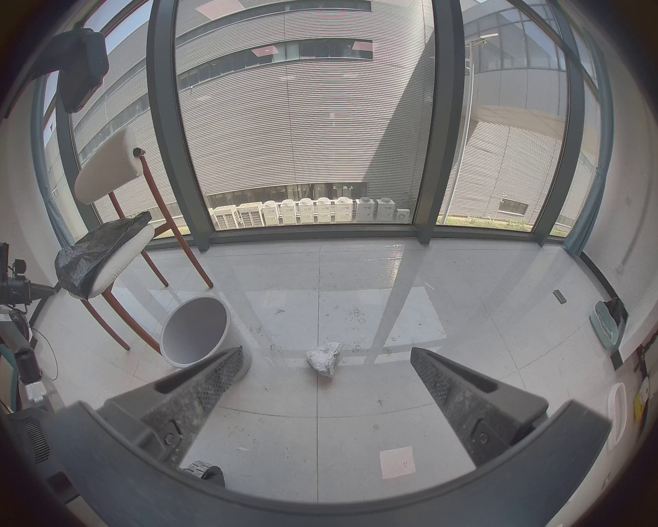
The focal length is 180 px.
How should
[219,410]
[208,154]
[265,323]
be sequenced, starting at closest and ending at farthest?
[219,410] → [265,323] → [208,154]

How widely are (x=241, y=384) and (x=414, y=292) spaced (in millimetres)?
801

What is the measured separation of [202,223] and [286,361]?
1.023 meters

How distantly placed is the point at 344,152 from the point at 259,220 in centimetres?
68.2

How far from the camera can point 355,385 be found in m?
0.498

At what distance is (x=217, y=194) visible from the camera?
0.985 m

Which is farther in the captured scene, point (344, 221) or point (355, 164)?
point (344, 221)

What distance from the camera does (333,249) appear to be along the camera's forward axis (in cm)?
103.4

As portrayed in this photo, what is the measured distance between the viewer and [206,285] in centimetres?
83.0

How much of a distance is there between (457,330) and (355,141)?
104.6 cm

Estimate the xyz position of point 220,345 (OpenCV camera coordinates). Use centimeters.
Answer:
(-25.3, 18.5, 35.1)

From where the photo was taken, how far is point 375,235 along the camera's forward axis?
1115 mm

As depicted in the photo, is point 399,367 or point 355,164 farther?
point 355,164

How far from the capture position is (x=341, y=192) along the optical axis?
1.025 meters

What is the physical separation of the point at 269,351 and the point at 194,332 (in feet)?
0.877

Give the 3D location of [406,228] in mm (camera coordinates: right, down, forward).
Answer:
(526, -252, 1119)

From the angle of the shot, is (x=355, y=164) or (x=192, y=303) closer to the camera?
(x=192, y=303)

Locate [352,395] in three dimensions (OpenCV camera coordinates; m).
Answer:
(0.073, 0.402, 0.474)

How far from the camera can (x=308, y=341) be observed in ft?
2.029

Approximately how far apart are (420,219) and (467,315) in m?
0.663

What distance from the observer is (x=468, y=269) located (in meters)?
0.880

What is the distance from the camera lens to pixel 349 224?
114.6cm

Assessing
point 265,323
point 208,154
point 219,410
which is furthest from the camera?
point 208,154
